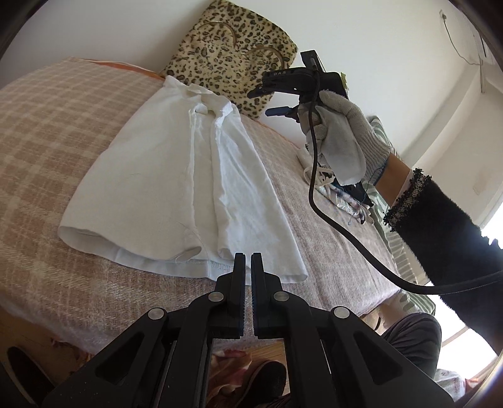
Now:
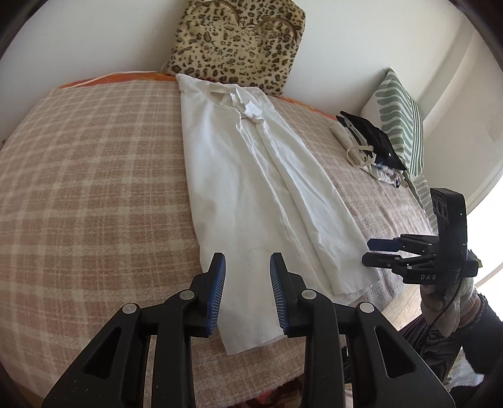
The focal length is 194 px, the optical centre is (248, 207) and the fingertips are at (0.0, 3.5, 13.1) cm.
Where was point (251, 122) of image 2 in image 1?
[209, 116]
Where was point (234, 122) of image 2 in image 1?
[189, 108]
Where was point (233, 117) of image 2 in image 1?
[191, 106]
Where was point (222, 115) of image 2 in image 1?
[183, 103]
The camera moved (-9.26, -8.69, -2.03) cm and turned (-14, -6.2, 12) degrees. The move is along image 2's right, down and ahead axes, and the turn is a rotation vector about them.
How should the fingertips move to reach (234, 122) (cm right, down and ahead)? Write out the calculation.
In image 1: (189, 108)
Lens distortion: too large to triangulate
Depth ≈ 28.4 cm
Right of the camera ≈ -2.1 cm
Down from the camera ≈ -13.5 cm
Offset = (right, down, depth) - fingertips = (-2.1, -13.5, 28.4) - (0.0, 3.5, 13.1) = (-2.1, -17.0, 15.3) cm
Between the fingers? no
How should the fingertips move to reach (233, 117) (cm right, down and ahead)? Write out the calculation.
In image 1: (191, 106)
Lens distortion: too large to triangulate
Depth ≈ 29.0 cm
Right of the camera ≈ -2.4 cm
Down from the camera ≈ -14.6 cm
Offset = (right, down, depth) - fingertips = (-2.4, -14.6, 29.0) - (0.0, 3.5, 13.1) = (-2.4, -18.1, 15.9) cm
Between the fingers? no
